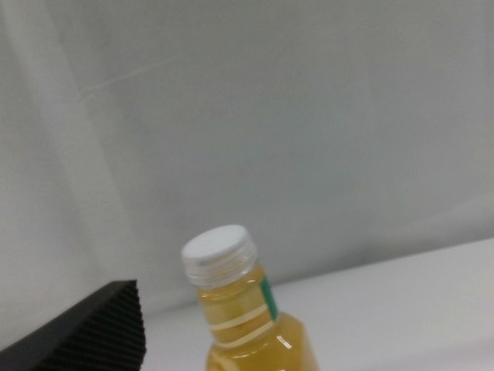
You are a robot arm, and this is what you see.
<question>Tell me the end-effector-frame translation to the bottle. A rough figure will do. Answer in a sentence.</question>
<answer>Move 3 cm left, 9 cm down and 11 cm forward.</answer>
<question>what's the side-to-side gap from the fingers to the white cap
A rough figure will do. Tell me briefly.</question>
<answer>Roughly 5 cm left for the white cap.</answer>
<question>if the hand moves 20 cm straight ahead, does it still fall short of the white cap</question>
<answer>nope</answer>
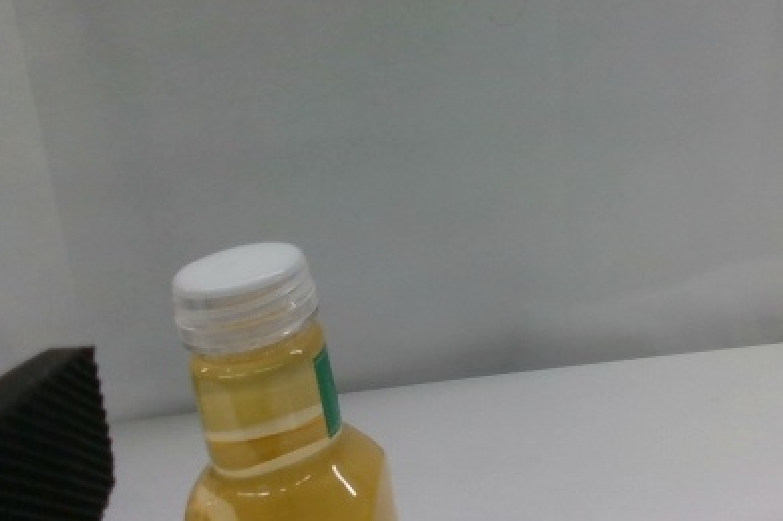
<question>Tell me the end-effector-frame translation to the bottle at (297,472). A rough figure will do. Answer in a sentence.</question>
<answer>Move 5 cm left, 9 cm down and 10 cm forward.</answer>
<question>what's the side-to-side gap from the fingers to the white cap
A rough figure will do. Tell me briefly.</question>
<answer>Roughly 6 cm left for the white cap.</answer>
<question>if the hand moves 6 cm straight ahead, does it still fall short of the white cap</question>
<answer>yep</answer>
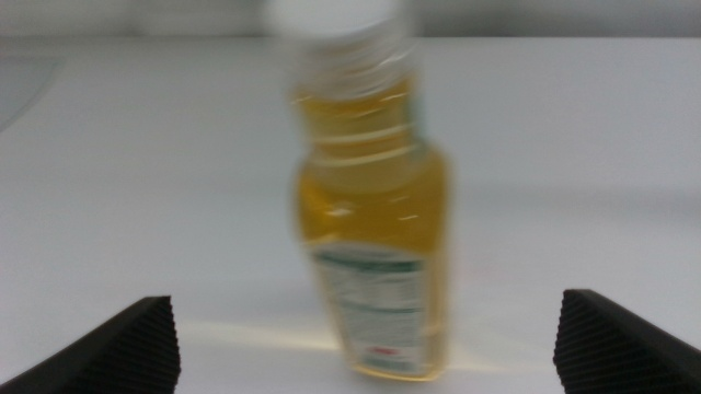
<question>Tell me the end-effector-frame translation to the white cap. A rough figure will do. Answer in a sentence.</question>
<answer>Move 1 cm left, 6 cm up and 3 cm forward.</answer>
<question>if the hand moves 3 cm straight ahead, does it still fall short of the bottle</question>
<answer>yep</answer>
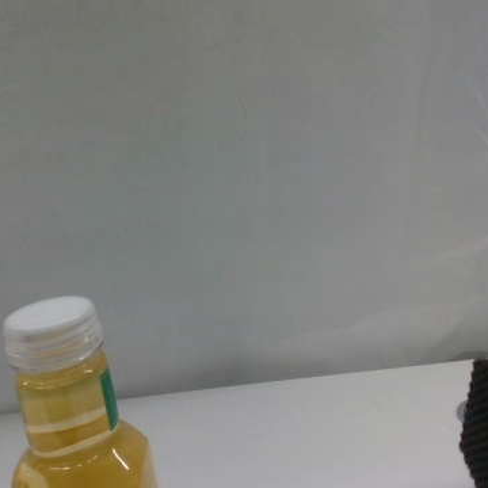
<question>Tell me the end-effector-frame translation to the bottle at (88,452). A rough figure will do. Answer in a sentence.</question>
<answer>Move 5 cm left, 9 cm down and 10 cm forward.</answer>
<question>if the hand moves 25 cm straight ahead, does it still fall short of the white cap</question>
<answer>nope</answer>
